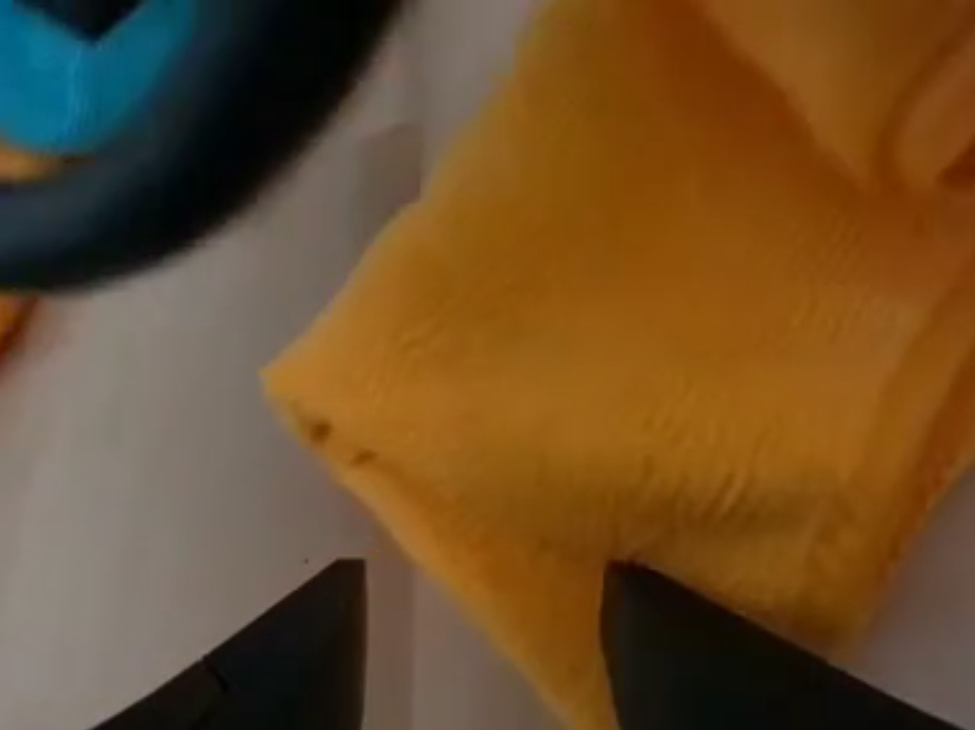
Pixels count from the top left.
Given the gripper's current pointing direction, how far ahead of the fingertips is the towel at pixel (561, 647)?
7 millimetres
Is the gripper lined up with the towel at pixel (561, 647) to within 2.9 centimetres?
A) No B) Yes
B
